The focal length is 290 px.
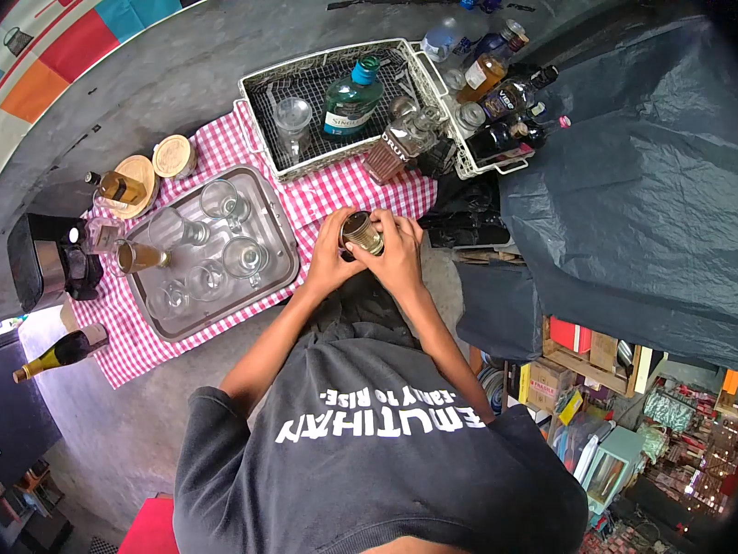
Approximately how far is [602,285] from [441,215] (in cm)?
69.6

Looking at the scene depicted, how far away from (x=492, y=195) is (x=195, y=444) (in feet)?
3.270

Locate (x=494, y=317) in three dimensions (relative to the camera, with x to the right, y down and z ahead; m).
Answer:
(0.544, 0.173, 1.140)

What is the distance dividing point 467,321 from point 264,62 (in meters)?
1.359

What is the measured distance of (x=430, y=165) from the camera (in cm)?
61.7

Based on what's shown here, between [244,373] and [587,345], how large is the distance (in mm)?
1043

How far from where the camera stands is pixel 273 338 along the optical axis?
0.413 m

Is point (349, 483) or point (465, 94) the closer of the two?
point (349, 483)

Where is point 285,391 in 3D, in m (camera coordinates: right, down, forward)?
(-0.100, 0.139, 0.317)

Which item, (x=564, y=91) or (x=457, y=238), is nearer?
(x=564, y=91)

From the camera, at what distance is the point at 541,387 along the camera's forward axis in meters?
0.972

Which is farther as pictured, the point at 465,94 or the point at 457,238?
the point at 457,238

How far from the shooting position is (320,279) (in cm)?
44.5

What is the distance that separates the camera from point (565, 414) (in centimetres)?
84.5

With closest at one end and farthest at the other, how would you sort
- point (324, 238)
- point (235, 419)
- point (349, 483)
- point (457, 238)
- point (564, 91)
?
point (349, 483)
point (235, 419)
point (324, 238)
point (564, 91)
point (457, 238)

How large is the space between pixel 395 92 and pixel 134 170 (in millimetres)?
665

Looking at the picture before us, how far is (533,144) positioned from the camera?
513mm

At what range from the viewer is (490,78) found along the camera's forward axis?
50.7 centimetres

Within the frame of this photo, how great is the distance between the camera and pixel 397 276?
0.409m

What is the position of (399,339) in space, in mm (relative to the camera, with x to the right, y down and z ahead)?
(53, 105, 475)

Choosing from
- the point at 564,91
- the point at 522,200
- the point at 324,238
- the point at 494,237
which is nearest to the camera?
the point at 324,238

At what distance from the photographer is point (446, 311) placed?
59.22 inches

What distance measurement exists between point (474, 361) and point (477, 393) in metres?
1.272
